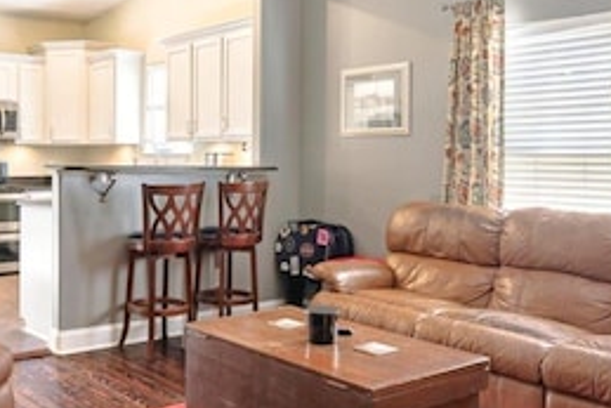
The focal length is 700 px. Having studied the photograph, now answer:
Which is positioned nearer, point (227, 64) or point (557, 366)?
point (557, 366)

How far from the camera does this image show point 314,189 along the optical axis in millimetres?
5562

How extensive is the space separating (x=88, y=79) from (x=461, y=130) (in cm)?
481

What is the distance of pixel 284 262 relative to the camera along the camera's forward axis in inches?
210

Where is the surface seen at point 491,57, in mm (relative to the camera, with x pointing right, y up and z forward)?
(1091, 894, 4448)

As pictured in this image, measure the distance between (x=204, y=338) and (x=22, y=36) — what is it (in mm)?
6499

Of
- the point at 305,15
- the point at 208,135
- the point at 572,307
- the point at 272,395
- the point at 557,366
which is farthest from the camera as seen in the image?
the point at 208,135

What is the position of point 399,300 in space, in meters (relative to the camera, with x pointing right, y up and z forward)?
(0.49, -0.52, 4.04)

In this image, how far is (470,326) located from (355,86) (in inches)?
90.7

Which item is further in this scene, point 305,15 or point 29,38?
point 29,38

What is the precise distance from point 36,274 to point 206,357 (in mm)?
2228

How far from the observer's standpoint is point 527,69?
14.7 ft

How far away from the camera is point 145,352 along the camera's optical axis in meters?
4.40

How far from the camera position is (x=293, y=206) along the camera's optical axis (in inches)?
221

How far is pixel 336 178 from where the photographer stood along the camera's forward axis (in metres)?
5.41

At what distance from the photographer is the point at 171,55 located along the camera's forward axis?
7.03m

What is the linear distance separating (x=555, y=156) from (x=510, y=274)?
78 cm

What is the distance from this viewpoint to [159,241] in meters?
4.35

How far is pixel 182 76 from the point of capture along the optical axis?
6.93 m

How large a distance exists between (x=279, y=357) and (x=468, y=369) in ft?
2.07

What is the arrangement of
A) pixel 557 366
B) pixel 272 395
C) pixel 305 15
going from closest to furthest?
pixel 272 395 → pixel 557 366 → pixel 305 15

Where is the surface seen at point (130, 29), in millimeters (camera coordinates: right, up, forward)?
(-2049, 2045, 7869)

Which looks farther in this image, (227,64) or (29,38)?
(29,38)
